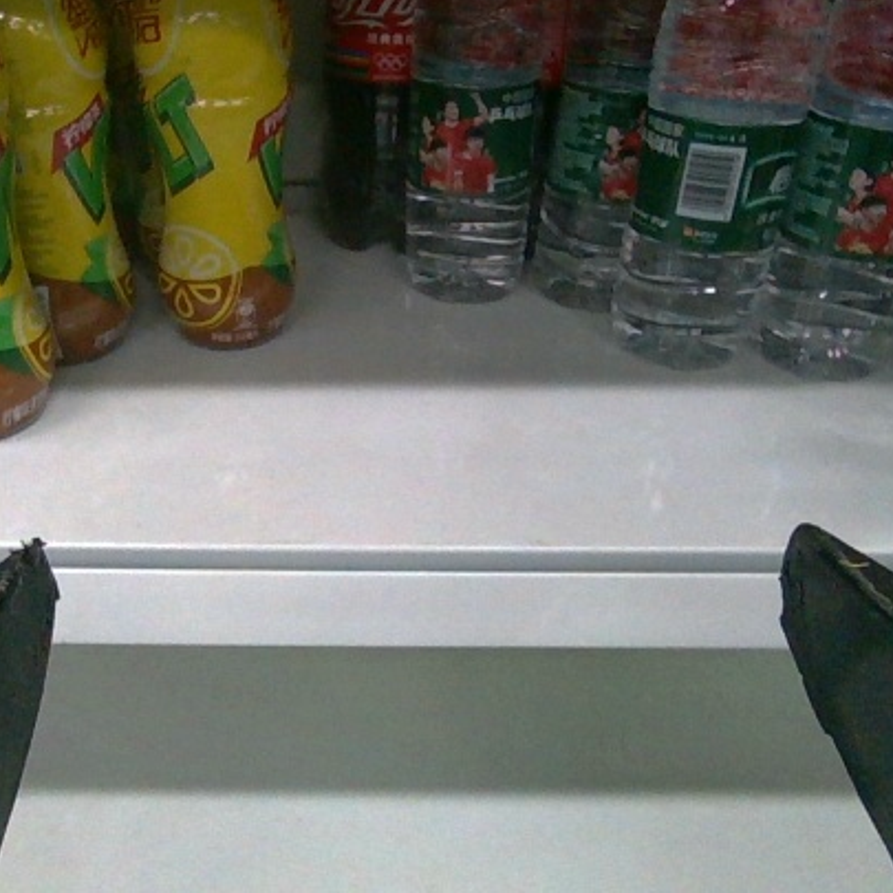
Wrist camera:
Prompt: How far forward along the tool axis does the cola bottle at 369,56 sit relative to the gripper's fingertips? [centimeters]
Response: 42.0 centimeters ahead.

